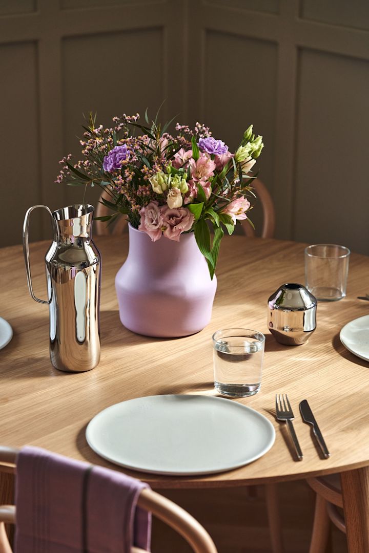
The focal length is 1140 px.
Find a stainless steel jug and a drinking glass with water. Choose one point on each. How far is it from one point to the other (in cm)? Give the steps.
Stainless steel jug: pixel (71, 289), depth ~ 173.2 cm
Drinking glass with water: pixel (238, 361), depth ~ 170.8 cm
Difference across the image ~ 27.4 cm
Depth difference = 173.2 - 170.8 = 2.4 cm
Total distance = sqrt(difference across the image**2 + depth difference**2) = sqrt(27.4**2 + 2.4**2) = 27.5 cm
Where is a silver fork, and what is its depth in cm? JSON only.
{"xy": [288, 418], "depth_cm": 164.1}
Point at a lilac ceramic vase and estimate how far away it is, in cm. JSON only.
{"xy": [165, 287], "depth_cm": 186.5}
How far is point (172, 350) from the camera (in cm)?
186.9
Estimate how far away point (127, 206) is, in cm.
184.3
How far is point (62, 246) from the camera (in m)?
1.729
